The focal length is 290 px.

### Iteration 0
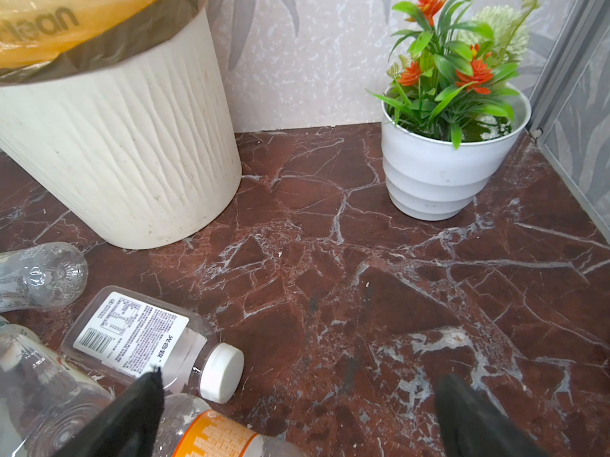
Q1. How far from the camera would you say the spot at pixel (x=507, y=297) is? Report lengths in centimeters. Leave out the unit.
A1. 28.4

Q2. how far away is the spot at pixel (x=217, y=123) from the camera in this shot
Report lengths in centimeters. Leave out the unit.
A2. 33.0

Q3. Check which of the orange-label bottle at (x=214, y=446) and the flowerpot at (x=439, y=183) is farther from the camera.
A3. flowerpot


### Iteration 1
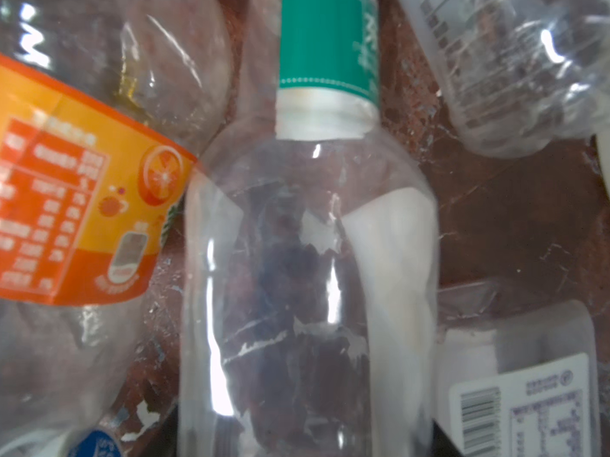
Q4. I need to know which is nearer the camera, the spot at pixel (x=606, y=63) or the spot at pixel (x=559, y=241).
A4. spot at pixel (x=606, y=63)


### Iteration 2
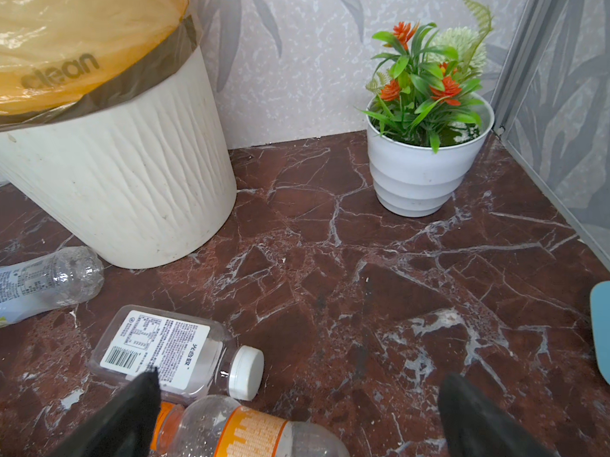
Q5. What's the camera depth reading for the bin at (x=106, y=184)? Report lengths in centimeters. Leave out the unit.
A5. 26.9

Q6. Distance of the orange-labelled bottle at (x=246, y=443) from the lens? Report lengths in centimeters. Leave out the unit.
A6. 20.5

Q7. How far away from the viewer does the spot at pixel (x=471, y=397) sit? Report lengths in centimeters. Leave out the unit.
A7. 8.1

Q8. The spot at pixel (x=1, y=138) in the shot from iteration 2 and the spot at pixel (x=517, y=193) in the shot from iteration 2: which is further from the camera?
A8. spot at pixel (x=517, y=193) in the shot from iteration 2

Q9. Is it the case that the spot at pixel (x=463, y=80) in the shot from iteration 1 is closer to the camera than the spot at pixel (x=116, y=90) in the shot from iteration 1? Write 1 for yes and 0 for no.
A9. 0


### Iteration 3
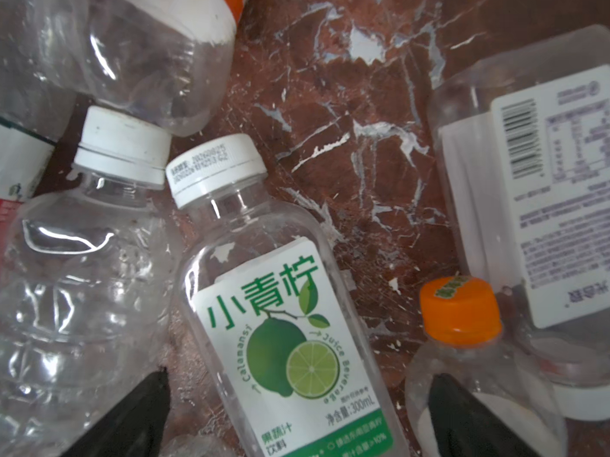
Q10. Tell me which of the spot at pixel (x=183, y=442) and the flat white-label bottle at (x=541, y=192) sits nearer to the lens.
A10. flat white-label bottle at (x=541, y=192)

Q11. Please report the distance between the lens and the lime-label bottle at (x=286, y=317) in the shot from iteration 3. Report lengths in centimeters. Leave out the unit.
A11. 11.8

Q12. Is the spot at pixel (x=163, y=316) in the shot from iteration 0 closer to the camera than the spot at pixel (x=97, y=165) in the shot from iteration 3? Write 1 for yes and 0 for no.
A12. 0


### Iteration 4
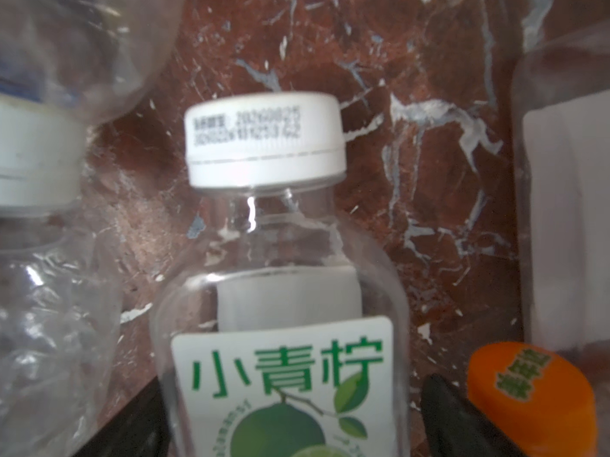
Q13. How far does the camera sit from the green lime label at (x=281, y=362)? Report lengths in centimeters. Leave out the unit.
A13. 6.6

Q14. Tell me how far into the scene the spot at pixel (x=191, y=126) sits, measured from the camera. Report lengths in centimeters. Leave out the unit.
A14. 6.5

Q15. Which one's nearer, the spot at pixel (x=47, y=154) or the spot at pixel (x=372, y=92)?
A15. spot at pixel (x=47, y=154)


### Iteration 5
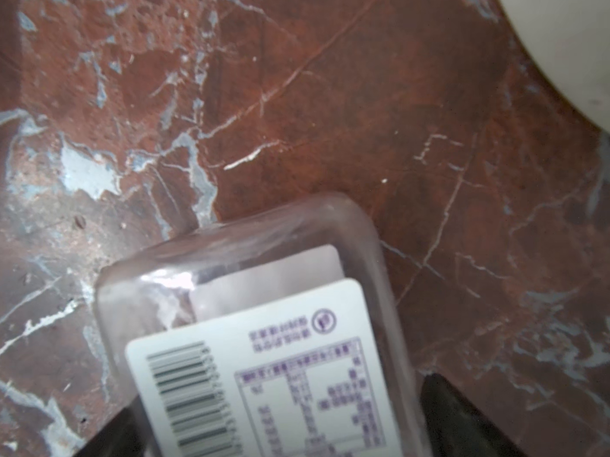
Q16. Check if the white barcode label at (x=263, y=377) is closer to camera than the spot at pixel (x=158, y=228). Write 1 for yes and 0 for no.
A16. 1

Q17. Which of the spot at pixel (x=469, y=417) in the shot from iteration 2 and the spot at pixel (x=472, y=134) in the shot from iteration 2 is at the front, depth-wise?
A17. spot at pixel (x=469, y=417) in the shot from iteration 2

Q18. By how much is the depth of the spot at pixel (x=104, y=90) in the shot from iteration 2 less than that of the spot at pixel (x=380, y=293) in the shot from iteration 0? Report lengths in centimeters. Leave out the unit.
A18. 8.0

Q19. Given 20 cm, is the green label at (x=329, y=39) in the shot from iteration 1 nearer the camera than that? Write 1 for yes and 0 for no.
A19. 1

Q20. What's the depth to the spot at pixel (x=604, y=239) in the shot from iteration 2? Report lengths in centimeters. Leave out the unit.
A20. 37.9

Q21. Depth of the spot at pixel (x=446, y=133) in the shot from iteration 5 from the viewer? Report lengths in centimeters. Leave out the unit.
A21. 10.0

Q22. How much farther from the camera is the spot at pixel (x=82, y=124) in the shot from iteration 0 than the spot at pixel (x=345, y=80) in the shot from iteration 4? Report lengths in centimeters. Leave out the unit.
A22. 13.3

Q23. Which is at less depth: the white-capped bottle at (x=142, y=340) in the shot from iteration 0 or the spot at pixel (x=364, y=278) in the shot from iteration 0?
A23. white-capped bottle at (x=142, y=340) in the shot from iteration 0

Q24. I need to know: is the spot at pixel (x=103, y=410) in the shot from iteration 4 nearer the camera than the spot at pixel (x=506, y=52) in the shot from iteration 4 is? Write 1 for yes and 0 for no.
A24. 0

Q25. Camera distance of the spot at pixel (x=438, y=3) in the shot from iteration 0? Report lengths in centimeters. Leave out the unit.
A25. 21.8

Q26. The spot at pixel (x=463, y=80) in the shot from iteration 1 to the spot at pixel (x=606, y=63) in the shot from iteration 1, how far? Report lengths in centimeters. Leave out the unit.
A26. 3.2

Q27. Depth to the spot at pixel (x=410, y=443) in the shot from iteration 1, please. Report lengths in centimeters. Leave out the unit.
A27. 6.8

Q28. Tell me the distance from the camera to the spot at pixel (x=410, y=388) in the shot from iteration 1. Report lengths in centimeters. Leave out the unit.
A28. 6.4

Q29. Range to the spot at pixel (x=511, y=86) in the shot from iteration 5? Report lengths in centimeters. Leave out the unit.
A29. 10.0

